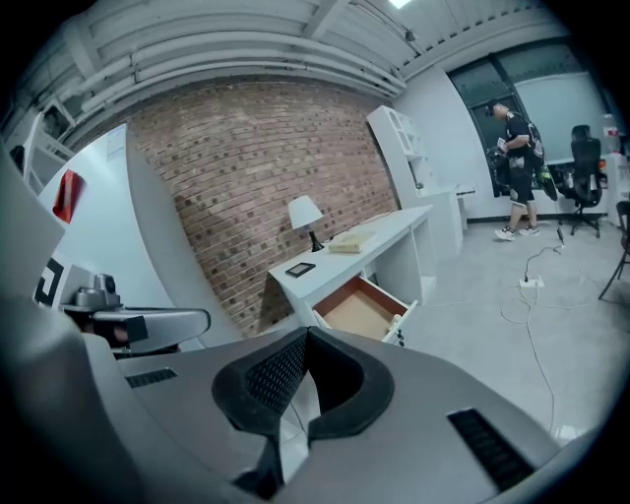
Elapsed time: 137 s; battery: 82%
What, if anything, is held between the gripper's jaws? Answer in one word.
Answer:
Nothing
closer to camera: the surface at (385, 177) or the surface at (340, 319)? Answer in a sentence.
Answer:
From the camera's viewpoint, the closer of the surface at (385, 177) and the surface at (340, 319) is the surface at (340, 319).
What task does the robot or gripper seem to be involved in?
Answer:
It seems to be opening or closing a desk drawer.
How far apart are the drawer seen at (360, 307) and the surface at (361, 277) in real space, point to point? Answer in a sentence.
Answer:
The vector from the drawer seen at (360, 307) to the surface at (361, 277) has a length of 14.9 cm.
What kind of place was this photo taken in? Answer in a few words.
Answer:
An office-like room with a brick wall
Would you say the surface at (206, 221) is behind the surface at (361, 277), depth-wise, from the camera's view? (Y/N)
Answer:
Y
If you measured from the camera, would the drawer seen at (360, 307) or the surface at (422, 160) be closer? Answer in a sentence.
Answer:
For the drawer seen at (360, 307) versus the surface at (422, 160), closer to the camera is the drawer seen at (360, 307).
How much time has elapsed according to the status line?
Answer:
137 s
